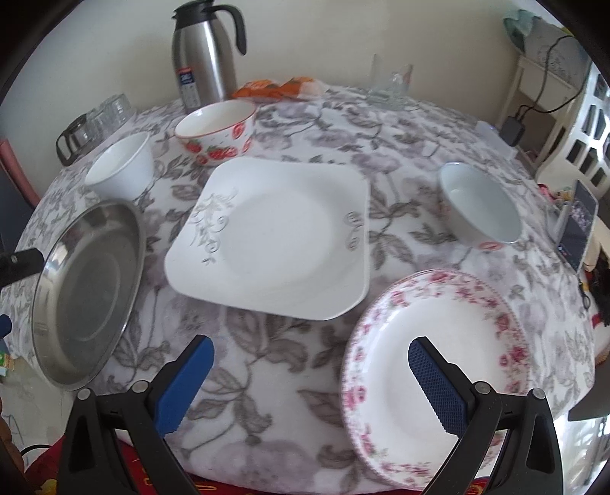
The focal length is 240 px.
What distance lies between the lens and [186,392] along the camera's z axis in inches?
2.93

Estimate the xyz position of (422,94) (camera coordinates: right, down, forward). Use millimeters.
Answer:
(300, -461, 436)

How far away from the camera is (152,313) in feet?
0.588

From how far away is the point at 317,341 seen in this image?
0.173 metres

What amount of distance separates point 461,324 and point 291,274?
0.520 feet

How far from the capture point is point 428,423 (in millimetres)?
136

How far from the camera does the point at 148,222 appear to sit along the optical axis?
0.231m

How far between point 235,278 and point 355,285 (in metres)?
0.099

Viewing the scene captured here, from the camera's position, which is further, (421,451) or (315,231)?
(315,231)

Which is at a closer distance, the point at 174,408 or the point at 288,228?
the point at 174,408

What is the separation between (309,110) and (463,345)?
0.402 metres

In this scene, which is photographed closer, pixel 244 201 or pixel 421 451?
pixel 421 451

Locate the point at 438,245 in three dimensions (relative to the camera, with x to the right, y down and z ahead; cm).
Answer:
(13.5, -2.4, 21.7)

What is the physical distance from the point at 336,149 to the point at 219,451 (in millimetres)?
359

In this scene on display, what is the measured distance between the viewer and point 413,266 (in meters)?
0.205

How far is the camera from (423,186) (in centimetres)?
25.9

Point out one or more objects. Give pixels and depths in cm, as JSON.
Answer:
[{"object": "floral plate", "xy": [467, 336], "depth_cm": 16.7}, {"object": "square plate", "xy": [275, 236], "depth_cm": 21.4}]

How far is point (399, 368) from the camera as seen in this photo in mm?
159
